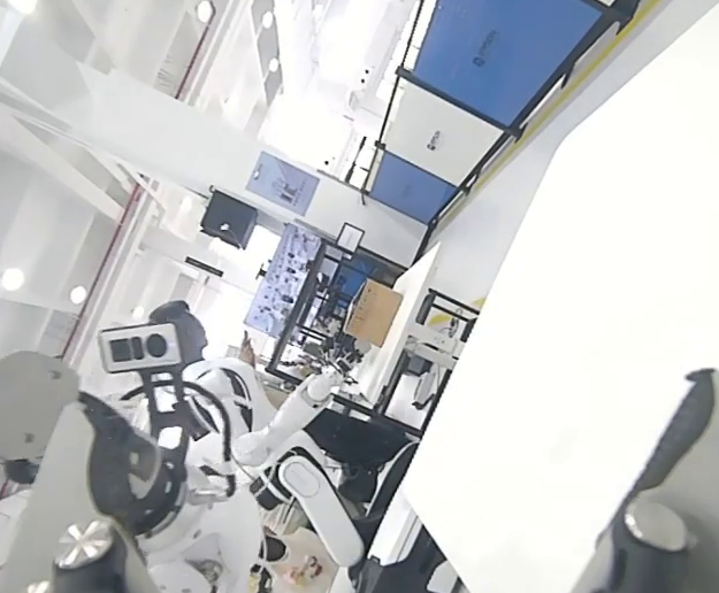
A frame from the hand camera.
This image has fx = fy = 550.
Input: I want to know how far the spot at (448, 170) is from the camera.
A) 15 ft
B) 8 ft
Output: A) 15 ft
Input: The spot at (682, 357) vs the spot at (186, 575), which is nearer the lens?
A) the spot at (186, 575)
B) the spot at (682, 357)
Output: B) the spot at (682, 357)
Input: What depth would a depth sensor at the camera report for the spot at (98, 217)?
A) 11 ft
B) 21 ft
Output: B) 21 ft
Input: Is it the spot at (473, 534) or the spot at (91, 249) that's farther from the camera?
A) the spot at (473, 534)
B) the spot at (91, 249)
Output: B) the spot at (91, 249)
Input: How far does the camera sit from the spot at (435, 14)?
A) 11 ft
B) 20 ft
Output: A) 11 ft
